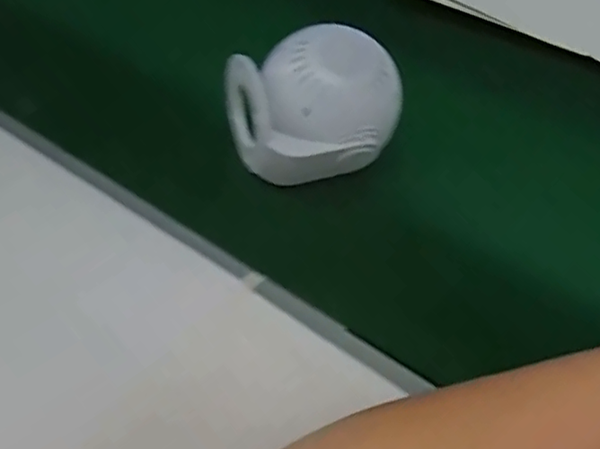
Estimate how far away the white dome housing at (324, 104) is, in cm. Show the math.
Opposite edges: (225, 101), (403, 101)
Actual span ≈ 13.2 cm
Span in the image = 403 − 225 = 178 px
Focal length ≈ 610 px
Depth = focal length × actual span ÷ span in the image = 610 × 13.2 ÷ 178 = 45.2 cm
